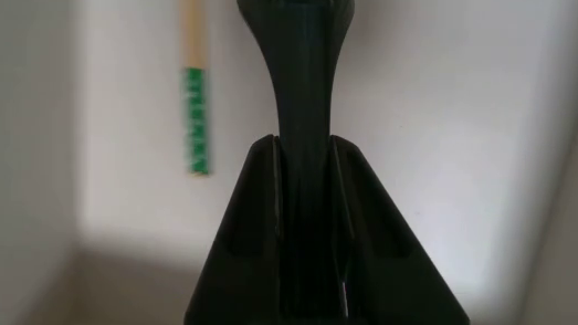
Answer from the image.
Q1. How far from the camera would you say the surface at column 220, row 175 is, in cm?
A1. It's roughly 26.9 centimetres from the lens.

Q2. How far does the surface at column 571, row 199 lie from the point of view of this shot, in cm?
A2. Depth: 21.3 centimetres.

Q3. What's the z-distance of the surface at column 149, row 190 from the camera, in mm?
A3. Around 280 millimetres.

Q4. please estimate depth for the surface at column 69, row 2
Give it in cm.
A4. Maybe 23.2 centimetres.

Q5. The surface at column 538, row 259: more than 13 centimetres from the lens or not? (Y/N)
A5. Y

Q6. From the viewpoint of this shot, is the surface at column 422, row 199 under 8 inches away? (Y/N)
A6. N

